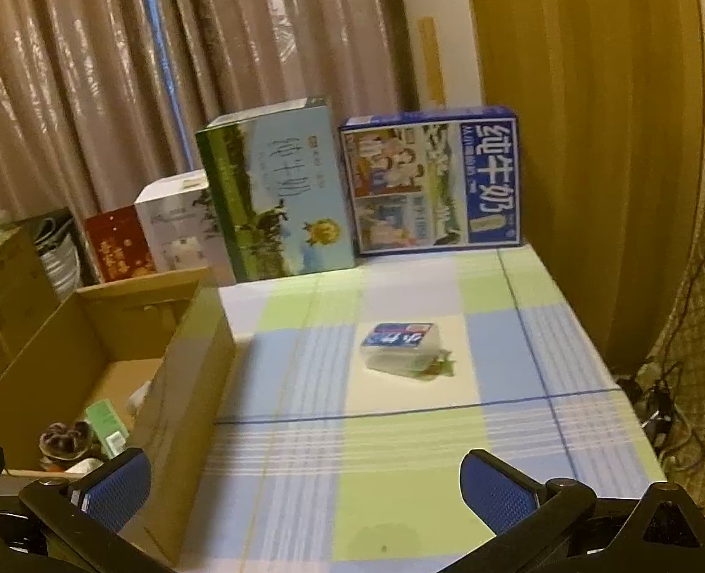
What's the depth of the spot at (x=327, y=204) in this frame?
Depth: 732 millimetres.
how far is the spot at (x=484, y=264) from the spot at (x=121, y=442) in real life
Roughly 581 millimetres.
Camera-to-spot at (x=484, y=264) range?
Somewhere near 740 millimetres.
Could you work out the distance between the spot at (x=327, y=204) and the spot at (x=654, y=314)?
I get 818 millimetres.
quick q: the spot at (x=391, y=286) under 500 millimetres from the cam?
Nope.
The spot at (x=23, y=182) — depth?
Roughly 1646 millimetres.
